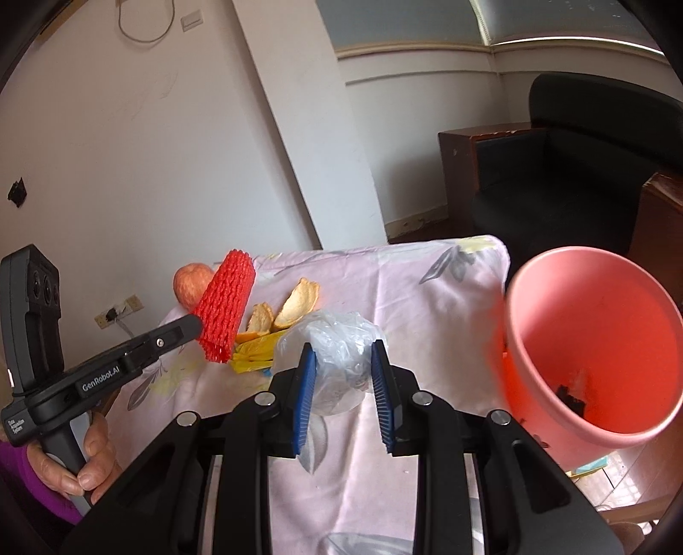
### The spot at pixel (512, 166) is it farther from camera than the spot at pixel (345, 238)? True or false?
False

### Tell me the distance from the camera to the spot at pixel (502, 116). No need to be exact.
110 centimeters

### What's the range from the camera to the spot at pixel (549, 404)? No need to be exact.
11 centimeters

### Is the spot at pixel (548, 305) at a shallower depth than the spot at pixel (375, 491)? True or false?
False

